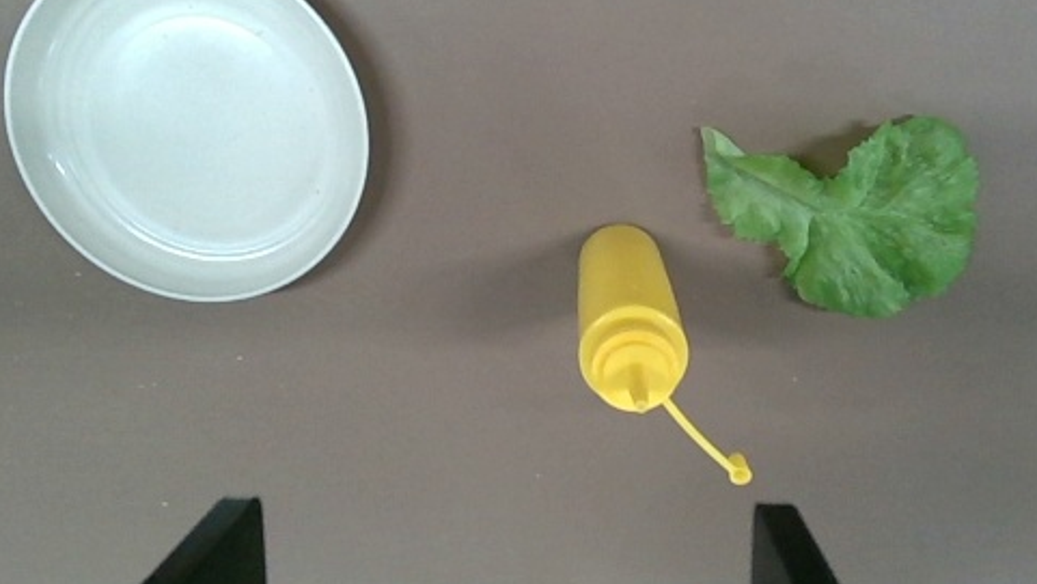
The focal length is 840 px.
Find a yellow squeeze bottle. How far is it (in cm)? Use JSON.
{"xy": [634, 350], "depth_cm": 34.8}
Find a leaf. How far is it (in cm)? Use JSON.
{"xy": [874, 238], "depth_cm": 47.7}
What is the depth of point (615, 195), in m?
0.481
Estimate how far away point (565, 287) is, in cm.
49.8
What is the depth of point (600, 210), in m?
0.484
